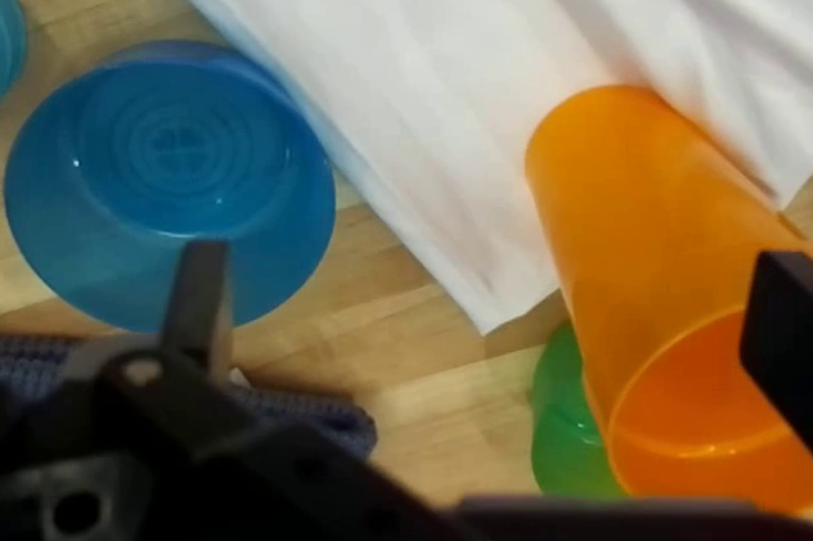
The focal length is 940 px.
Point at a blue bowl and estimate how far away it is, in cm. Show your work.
Location: (169, 156)
Endpoints: (38, 274), (301, 119)
Span in the image = √((301 - 38)² + (274 - 119)²) = 305 px
True span ≈ 11.6 cm
Distance from the camera = focal length × true span / span in the image = 940 × 11.6 / 305 = 35.8 cm
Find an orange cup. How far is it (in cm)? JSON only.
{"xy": [660, 220], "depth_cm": 28.6}
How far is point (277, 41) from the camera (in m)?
0.35
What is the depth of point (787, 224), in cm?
28.4
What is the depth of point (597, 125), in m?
0.35
